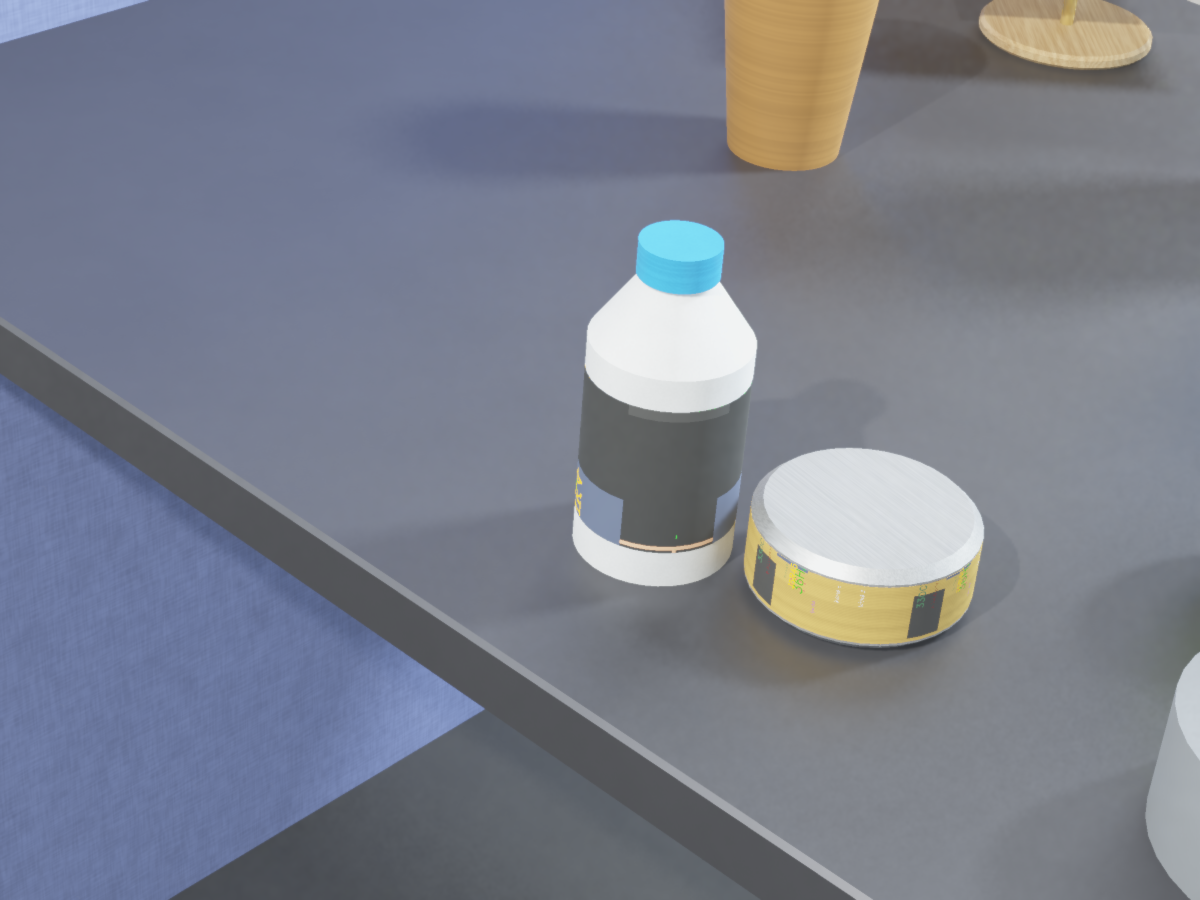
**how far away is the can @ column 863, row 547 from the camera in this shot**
80.6 cm

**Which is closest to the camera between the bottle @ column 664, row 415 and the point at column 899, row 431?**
The bottle @ column 664, row 415

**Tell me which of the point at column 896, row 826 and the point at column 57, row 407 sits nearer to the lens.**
The point at column 896, row 826

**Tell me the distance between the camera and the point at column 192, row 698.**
154.3 cm

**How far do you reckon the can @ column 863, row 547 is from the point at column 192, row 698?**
83.5 cm

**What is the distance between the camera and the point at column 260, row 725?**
161.1 cm

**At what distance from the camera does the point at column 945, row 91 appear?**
122.8 cm

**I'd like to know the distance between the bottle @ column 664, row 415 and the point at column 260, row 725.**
88.0 cm

